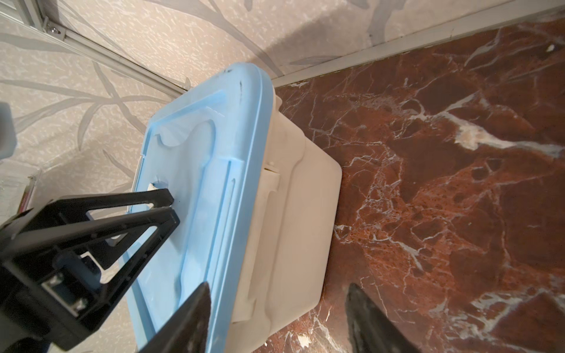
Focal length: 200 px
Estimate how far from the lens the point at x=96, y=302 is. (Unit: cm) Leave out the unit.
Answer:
12.3
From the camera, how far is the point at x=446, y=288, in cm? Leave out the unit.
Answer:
18.1
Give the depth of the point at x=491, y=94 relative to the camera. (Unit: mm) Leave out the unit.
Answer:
185
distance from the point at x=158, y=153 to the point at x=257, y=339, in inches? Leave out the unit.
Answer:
9.7
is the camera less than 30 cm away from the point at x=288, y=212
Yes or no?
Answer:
yes
